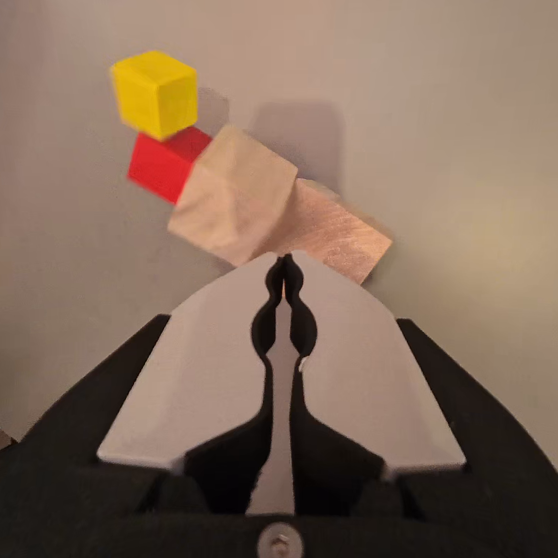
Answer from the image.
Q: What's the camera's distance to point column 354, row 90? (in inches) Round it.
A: It's roughly 8 in from the lens.
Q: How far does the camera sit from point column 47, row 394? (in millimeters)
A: Approximately 313 mm.
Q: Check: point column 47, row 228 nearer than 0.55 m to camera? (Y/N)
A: Y.
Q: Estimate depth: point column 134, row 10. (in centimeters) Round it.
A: Approximately 23 cm.
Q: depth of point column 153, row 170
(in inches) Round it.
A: Around 7 in.
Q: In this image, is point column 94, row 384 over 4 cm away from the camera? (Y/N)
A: Y.
